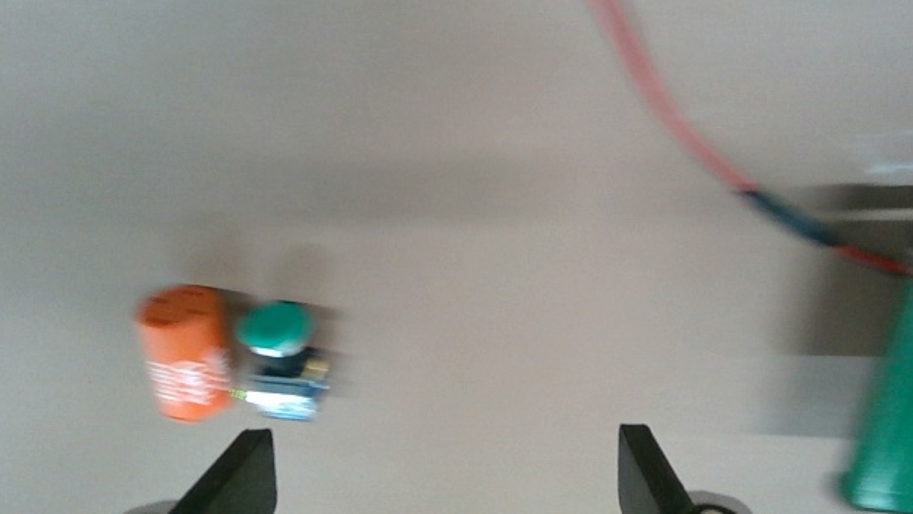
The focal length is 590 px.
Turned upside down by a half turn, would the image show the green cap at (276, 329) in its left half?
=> No
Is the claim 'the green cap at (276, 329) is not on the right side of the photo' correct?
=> Yes
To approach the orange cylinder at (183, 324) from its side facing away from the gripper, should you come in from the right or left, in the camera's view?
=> Left
